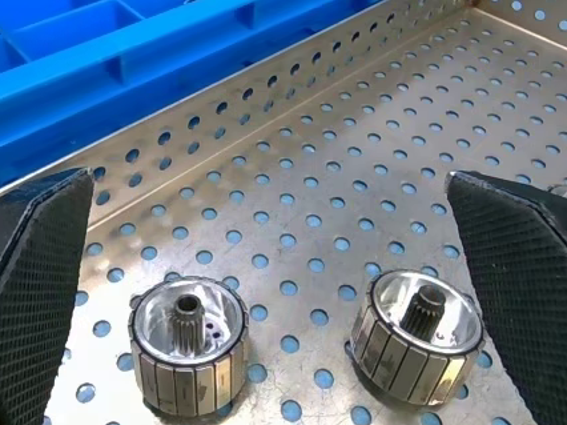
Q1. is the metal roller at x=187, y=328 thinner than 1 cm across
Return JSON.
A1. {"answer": false}

